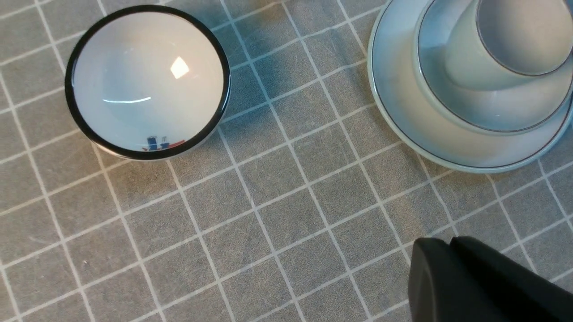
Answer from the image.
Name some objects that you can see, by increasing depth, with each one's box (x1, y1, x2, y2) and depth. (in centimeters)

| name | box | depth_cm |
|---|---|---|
| white bowl with black rim | [65, 5, 231, 161] | 31.1 |
| white bowl with black rim | [412, 0, 573, 136] | 31.2 |

